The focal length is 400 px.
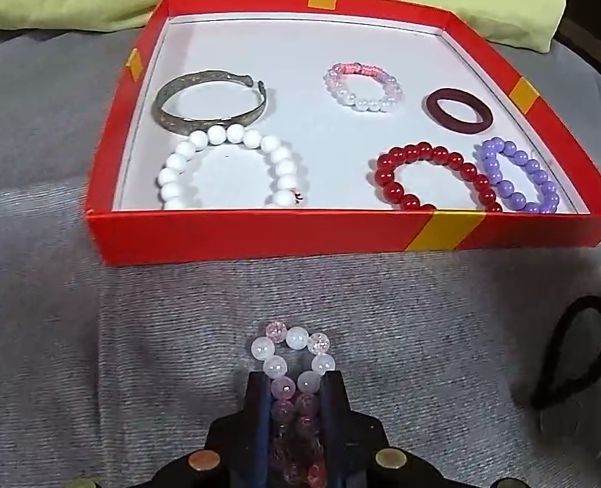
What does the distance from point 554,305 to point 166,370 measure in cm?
17.0

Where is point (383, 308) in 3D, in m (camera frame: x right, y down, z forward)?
(0.031, 0.024, 0.146)

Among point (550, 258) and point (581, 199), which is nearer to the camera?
point (550, 258)

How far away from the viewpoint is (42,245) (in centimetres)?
14.7

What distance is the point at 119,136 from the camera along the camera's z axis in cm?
17.0

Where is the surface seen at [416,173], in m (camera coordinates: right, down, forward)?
(0.058, -0.036, 0.194)

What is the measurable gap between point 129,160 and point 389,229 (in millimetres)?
124

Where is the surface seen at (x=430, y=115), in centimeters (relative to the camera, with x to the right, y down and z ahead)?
(8.1, -8.2, 23.4)

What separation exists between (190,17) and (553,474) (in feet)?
1.26

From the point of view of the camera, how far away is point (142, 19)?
0.963 ft

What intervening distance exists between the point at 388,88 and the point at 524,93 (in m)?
0.11

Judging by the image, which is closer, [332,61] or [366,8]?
[332,61]

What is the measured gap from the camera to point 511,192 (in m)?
0.19

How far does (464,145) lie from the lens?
0.22 metres

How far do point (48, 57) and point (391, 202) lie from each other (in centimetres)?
28.9

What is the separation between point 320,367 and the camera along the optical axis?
4.88 inches

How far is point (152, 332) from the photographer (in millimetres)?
131

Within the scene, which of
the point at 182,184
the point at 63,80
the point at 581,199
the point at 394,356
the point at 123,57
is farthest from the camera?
the point at 123,57

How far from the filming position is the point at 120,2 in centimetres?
27.0

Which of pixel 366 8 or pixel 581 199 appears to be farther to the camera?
pixel 366 8

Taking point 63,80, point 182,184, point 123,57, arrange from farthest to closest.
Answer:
point 123,57 > point 63,80 > point 182,184

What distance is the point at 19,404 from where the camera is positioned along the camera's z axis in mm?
105

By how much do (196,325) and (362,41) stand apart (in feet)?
0.87
